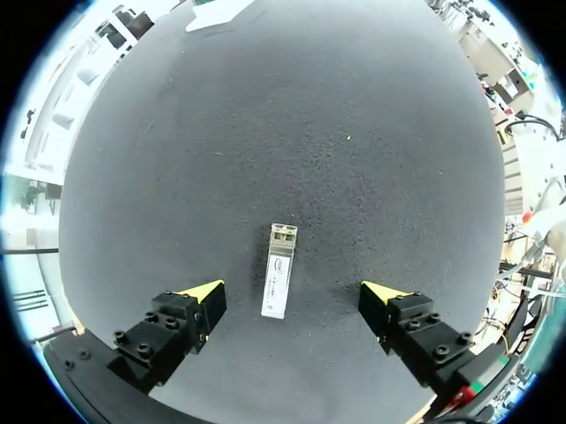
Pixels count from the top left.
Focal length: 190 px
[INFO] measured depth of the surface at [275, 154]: 11 centimetres
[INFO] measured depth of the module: 10 centimetres
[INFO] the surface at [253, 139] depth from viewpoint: 12 centimetres
